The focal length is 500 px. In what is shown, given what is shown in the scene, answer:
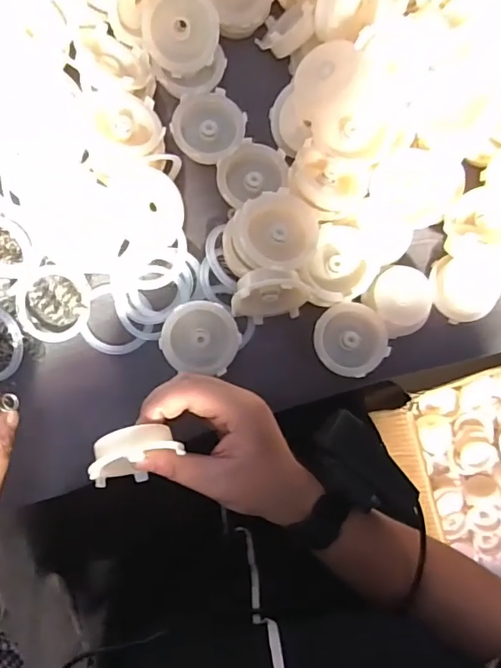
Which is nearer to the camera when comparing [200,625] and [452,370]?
[200,625]

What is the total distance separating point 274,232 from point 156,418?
15.5 cm

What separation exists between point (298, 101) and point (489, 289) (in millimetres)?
199

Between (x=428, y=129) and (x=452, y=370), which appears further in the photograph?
(x=452, y=370)

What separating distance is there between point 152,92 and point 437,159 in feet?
0.72

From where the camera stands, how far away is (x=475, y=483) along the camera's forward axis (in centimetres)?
78.1

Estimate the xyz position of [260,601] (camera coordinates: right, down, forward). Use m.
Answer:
(0.008, 0.212, 0.374)

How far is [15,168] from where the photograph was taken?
36.5cm

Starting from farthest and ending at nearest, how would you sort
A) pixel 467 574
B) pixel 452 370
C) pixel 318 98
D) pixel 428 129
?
pixel 452 370, pixel 428 129, pixel 318 98, pixel 467 574

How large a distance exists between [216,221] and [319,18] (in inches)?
6.14

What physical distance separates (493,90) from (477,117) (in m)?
0.02

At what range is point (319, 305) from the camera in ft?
1.24

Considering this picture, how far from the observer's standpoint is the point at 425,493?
0.68m

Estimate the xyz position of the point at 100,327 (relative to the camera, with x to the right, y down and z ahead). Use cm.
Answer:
(-11.1, -0.3, 36.4)

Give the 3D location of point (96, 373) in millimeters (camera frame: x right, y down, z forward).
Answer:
(-115, 30, 361)

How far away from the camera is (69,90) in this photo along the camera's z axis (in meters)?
0.37

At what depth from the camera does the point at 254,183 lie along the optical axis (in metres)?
0.39

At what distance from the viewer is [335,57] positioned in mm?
355

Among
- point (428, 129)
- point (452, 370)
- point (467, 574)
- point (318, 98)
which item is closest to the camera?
point (467, 574)

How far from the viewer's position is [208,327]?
356 mm

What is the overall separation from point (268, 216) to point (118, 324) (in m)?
0.13

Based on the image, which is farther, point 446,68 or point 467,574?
point 446,68

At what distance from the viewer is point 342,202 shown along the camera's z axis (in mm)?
375
